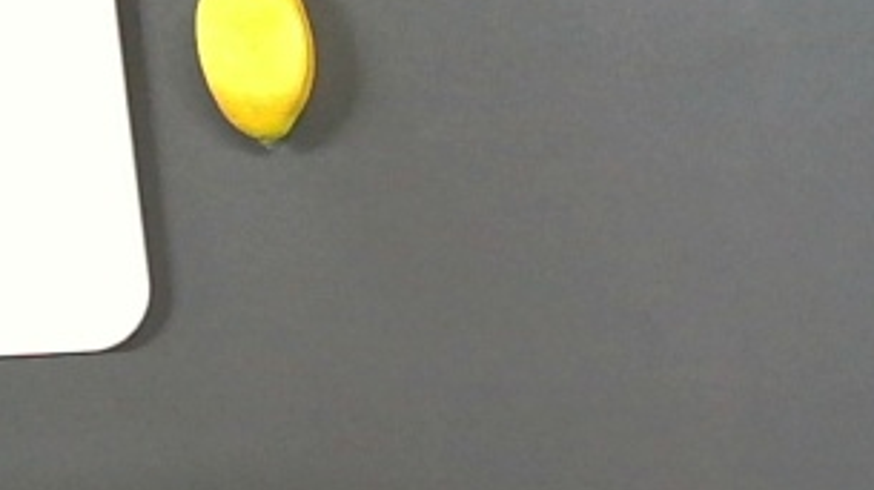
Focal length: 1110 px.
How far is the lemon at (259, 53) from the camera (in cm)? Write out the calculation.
Real span: about 5.5 cm
Edge pixels: (199, 53), (313, 53)
Span in pixels = 313 - 199 = 114 px
Distance = focal length * real span / span in pixels = 1110 * 5.5 / 114 = 53.6 cm
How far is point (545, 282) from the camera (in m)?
0.600
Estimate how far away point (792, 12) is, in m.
0.575
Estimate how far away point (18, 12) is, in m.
0.559
